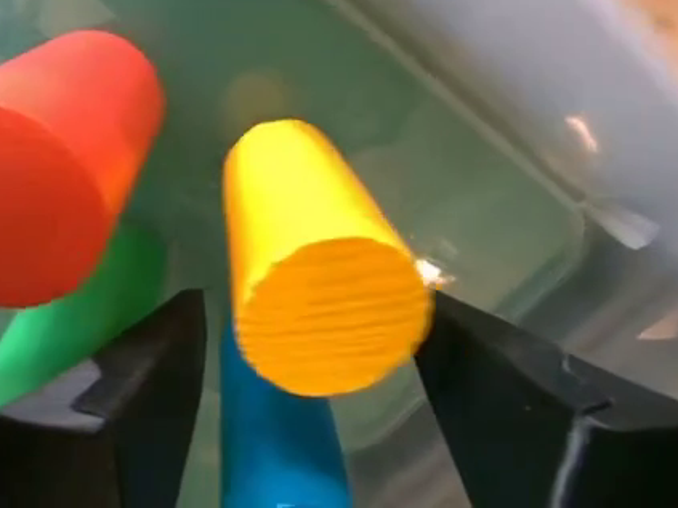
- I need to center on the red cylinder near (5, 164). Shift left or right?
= left
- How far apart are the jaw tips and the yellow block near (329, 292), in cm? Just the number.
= 4.0
